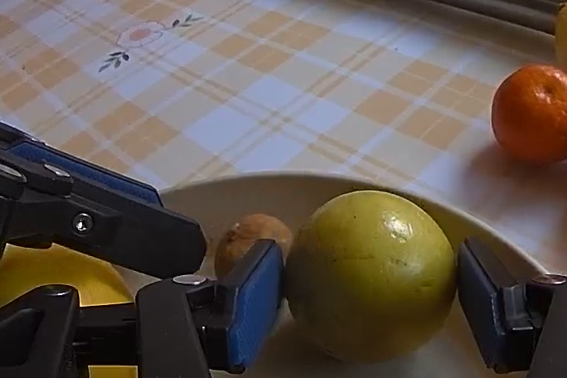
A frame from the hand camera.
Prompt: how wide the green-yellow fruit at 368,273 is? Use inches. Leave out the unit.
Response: 1.5

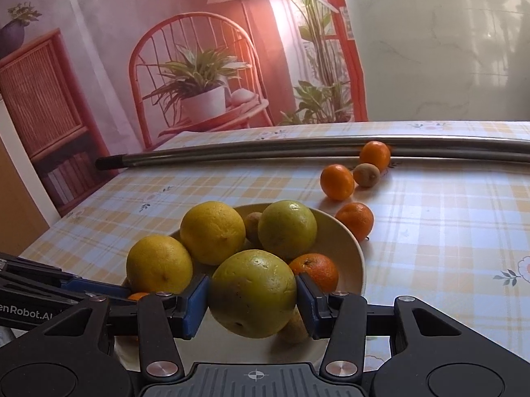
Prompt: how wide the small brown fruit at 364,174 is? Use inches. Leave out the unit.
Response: 1.1

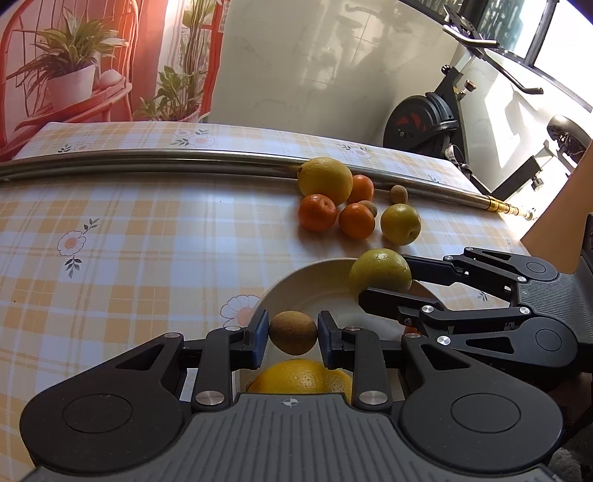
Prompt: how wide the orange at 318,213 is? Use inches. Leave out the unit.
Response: 1.5

